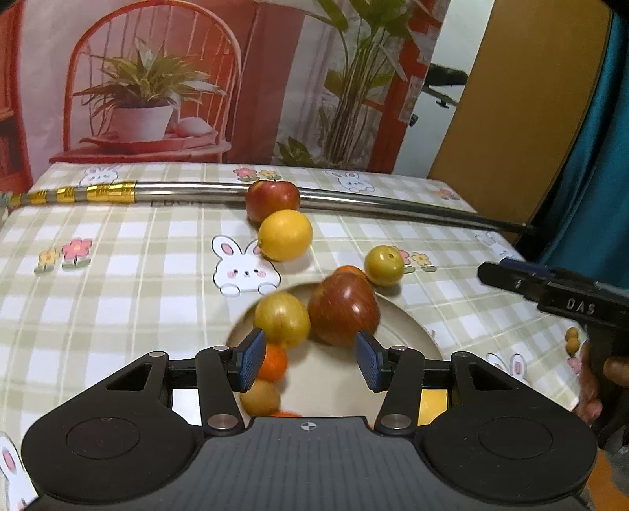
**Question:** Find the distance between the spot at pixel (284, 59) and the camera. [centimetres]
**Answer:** 54.7 cm, roughly.

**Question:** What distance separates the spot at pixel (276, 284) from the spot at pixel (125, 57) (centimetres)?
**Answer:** approx 57.7 cm

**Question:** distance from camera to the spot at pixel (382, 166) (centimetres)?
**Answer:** Maybe 84.1 cm.

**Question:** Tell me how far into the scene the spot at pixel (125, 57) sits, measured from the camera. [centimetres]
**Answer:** The depth is 40.3 cm.

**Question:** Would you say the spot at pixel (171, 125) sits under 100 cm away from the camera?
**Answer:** Yes.

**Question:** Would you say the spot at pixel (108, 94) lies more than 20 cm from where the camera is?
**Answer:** Yes.

